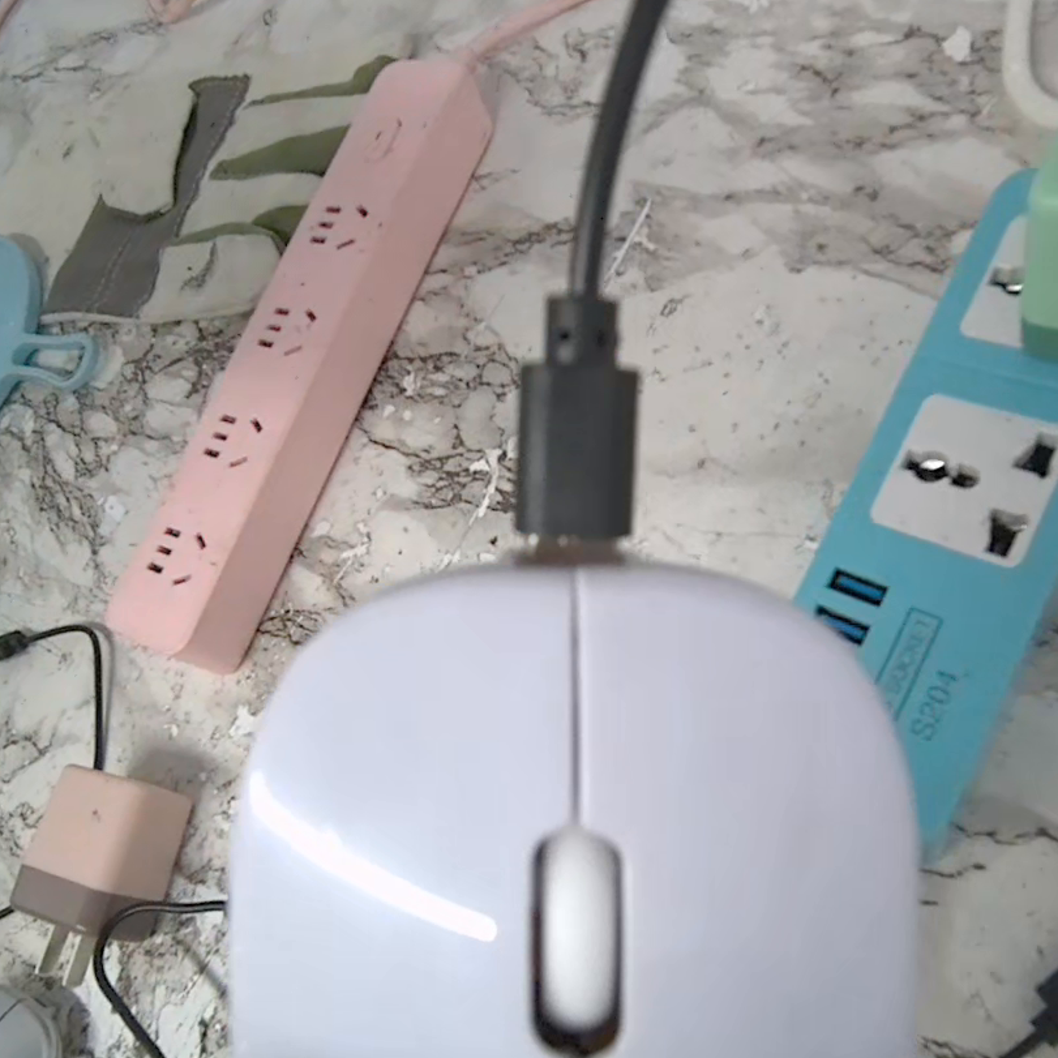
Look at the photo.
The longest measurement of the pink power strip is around 22.6 cm.
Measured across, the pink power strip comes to 4.7 cm.
